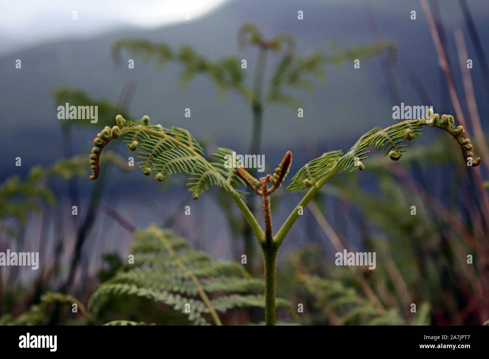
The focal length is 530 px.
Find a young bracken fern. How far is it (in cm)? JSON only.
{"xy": [310, 177], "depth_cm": 40.5}
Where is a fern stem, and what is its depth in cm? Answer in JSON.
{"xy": [232, 195], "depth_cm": 39.7}
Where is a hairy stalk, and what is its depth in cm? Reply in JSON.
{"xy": [269, 258], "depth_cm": 40.6}
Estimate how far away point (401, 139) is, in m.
0.385
